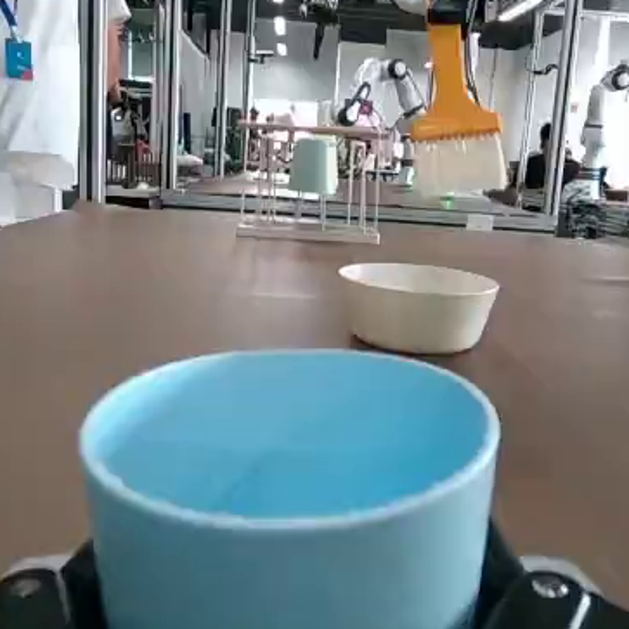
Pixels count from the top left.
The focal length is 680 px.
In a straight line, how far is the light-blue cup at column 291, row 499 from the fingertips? 0.008 metres.
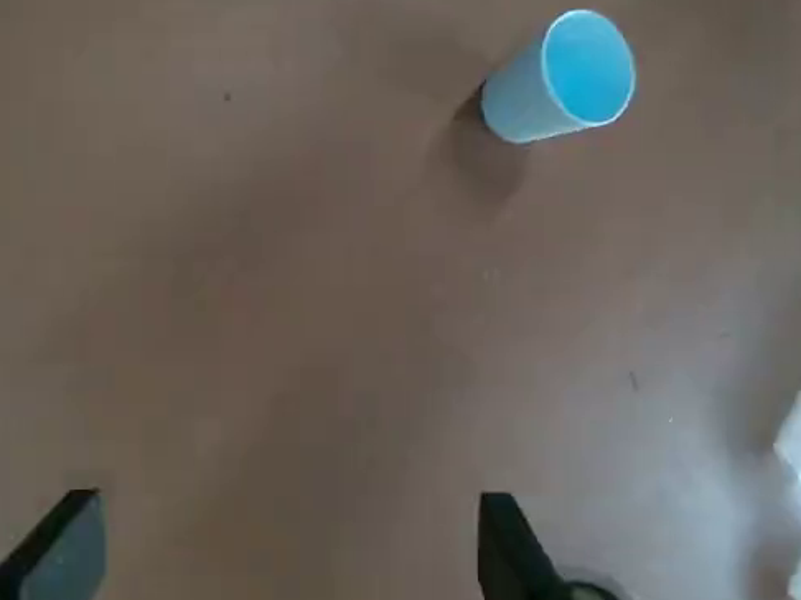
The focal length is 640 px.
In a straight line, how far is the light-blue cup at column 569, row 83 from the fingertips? 0.405 metres.
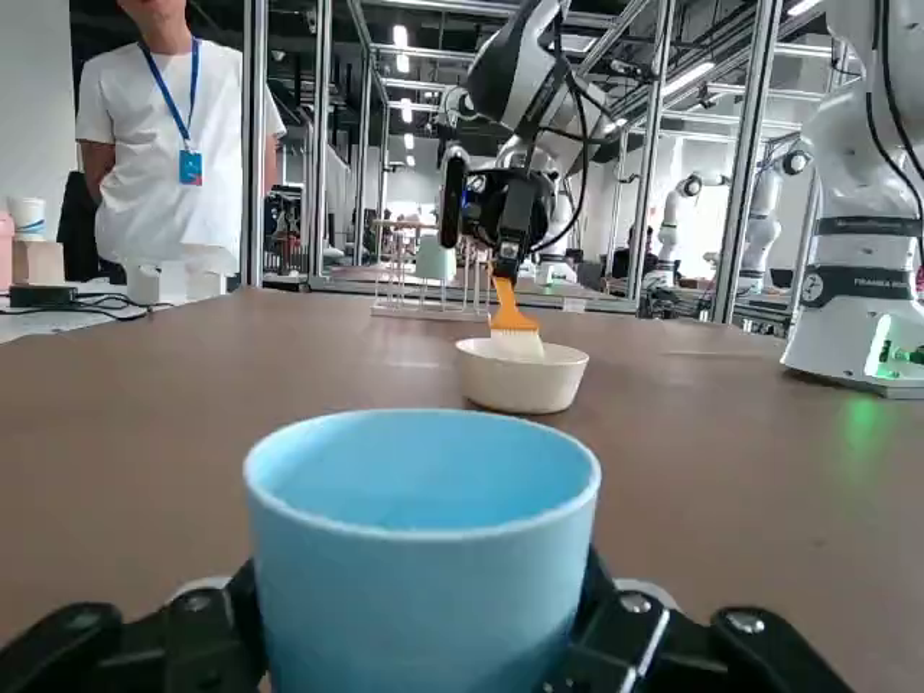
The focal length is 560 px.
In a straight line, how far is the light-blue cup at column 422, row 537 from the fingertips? 0.076 metres.
